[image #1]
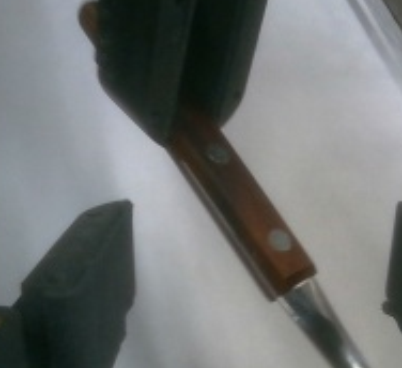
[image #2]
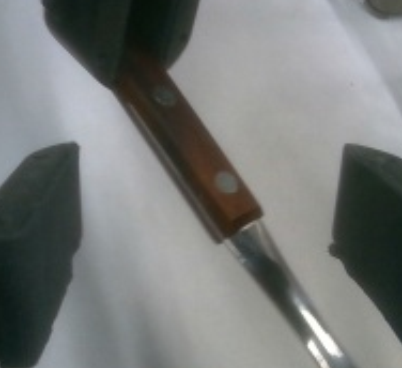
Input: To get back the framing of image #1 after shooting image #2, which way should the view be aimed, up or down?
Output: Up
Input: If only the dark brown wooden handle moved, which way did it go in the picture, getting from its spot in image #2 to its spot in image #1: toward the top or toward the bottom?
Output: Toward the bottom
